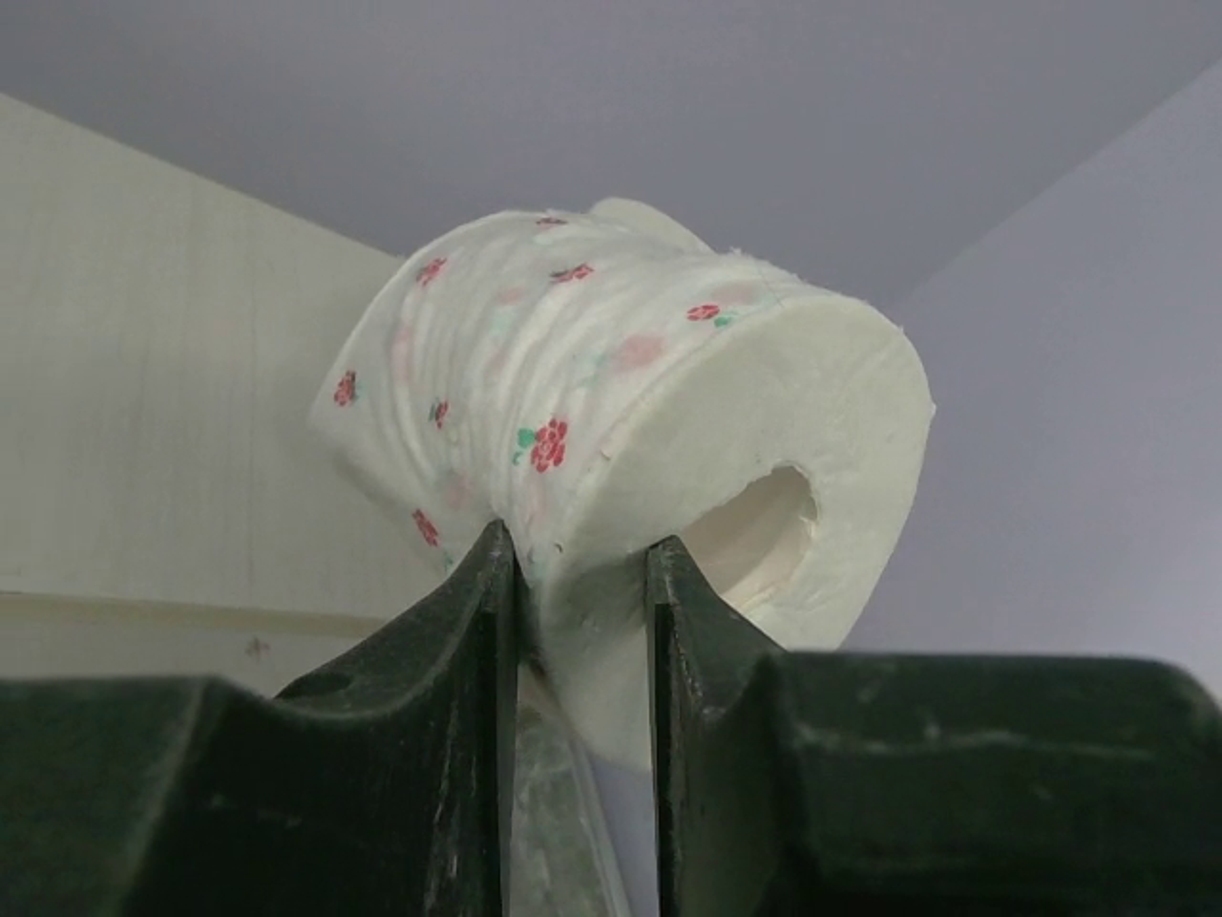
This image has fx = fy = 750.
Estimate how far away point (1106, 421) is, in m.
0.503
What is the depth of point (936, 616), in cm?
56.0
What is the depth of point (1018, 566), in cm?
52.6
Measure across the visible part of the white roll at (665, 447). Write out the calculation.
True size ≈ 13.6 cm
Edge pixels: (468, 224), (837, 642)
Size in the image = √((837 − 468)² + (642 − 224)²) = 558 px
